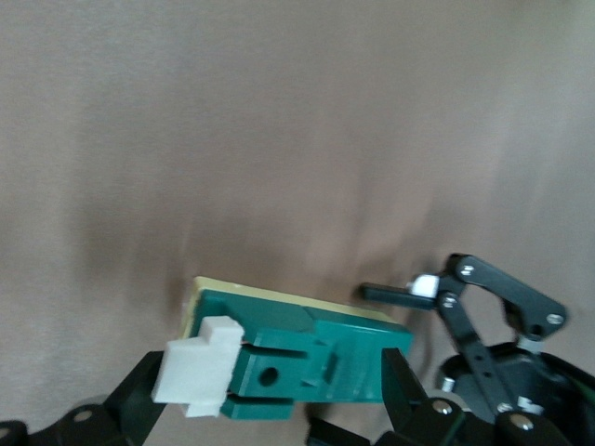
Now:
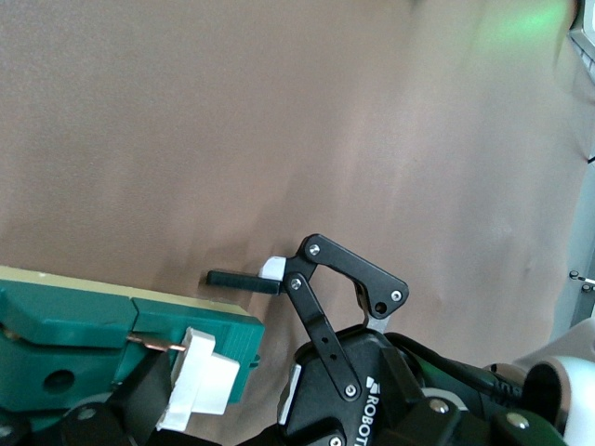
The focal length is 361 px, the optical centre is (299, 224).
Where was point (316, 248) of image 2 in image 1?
[468, 269]
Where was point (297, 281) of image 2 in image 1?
[449, 299]
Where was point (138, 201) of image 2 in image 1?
[305, 223]
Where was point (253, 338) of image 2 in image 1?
[403, 345]
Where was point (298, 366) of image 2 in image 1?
[450, 380]
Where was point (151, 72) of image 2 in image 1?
[318, 111]
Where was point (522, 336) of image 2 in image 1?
out of view
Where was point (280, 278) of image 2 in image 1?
[431, 295]
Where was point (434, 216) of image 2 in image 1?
[578, 225]
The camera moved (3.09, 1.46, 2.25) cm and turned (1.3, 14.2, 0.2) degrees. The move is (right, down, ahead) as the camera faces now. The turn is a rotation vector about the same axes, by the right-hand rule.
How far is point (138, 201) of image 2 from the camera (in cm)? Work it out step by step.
In image 1: (305, 223)
Lens distortion: small
With the camera's turn undone = (305, 223) rotated by (-1.3, -14.2, -0.2) degrees = (214, 231)
Parallax in x = 214 - 138 = 76 px
Pixels from centre = 214 - 299 = -85 px
Depth = (focal length * move right - pixels from centre * move ahead) / parallax = (361 * 3.09 - (-85) * 2.25) / 76 = (1115.49 - (-191.25)) / 76 = 1306.74 / 76 = 17.2 cm
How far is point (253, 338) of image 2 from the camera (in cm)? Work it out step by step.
In image 1: (403, 345)
Lens distortion: small
With the camera's turn undone = (403, 345) rotated by (-1.3, -14.2, -0.2) degrees = (312, 349)
Parallax in x = 312 - 253 = 59 px
Pixels from centre = 312 - 299 = 13 px
Depth = (focal length * move right - pixels from centre * move ahead) / parallax = (361 * 3.09 - 13 * 2.25) / 59 = (1115.49 - 29.25) / 59 = 1086.24 / 59 = 18.4 cm
